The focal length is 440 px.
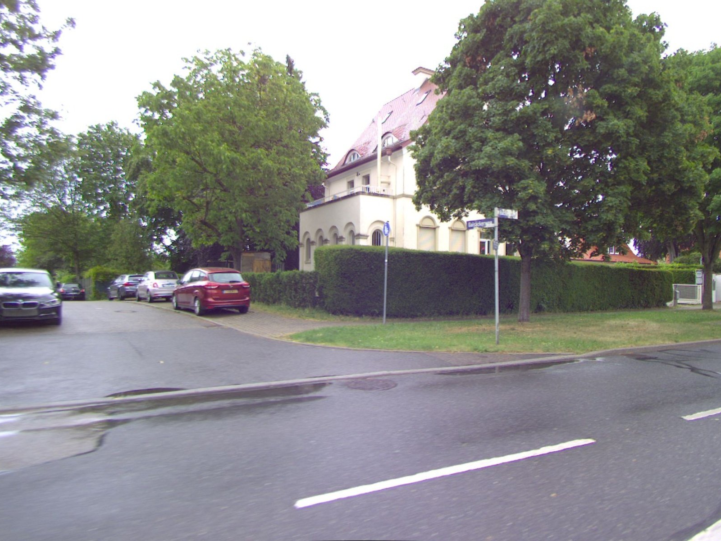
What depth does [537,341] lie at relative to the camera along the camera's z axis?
10202mm

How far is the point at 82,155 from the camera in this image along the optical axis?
14479 mm

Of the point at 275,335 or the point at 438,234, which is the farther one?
the point at 438,234

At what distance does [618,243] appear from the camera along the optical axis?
1230 cm

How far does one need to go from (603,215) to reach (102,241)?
4444 centimetres

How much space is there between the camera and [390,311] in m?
15.8

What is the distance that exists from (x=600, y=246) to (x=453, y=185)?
449cm

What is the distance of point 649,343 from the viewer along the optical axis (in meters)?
10.2

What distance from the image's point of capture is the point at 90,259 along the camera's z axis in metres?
40.9

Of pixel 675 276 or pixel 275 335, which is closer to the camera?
pixel 275 335

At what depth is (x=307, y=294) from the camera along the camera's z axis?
15688 millimetres

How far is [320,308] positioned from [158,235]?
32.5m

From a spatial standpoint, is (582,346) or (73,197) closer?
(582,346)

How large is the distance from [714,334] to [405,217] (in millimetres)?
16244

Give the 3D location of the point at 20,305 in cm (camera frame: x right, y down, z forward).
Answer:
(-858, 85, 1133)

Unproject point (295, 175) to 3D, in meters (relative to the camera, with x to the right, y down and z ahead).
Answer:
(-3.21, -4.51, 22.05)

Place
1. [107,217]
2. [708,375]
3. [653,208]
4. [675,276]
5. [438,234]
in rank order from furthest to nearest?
[107,217], [675,276], [438,234], [653,208], [708,375]

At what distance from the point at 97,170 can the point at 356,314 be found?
125 feet

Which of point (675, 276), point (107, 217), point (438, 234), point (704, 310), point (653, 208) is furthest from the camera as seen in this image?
point (107, 217)

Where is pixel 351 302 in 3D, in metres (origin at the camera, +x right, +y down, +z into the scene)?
(-0.31, 1.08, 15.40)

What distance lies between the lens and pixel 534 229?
11.1 m

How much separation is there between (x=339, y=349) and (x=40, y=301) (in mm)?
7913

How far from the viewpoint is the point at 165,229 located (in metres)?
41.0
